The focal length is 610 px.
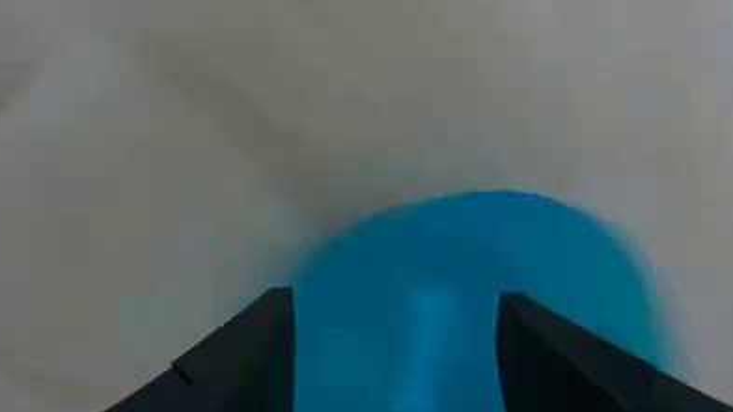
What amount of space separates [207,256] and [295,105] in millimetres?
51

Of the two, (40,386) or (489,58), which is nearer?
(40,386)

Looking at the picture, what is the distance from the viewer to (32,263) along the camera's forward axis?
0.161 meters

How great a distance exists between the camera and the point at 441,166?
0.193 metres

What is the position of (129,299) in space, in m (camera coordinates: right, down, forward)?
(-0.069, 0.027, 0.170)

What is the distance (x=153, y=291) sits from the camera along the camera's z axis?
6.78 inches

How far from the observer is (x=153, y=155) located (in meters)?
0.167

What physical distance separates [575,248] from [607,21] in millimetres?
76

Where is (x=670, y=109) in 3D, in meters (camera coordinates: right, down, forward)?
(0.105, -0.034, 0.216)

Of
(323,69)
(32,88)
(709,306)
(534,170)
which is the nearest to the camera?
(32,88)

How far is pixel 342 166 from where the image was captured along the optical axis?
184 millimetres

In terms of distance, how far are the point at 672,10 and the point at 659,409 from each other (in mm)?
184

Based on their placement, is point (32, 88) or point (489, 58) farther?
point (489, 58)

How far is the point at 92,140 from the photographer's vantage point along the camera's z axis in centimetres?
16.1

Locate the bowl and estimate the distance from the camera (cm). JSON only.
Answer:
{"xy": [467, 327], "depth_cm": 20.0}

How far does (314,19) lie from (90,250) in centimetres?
9.1

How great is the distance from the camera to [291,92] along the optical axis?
0.576ft

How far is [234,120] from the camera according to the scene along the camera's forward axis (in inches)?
6.77
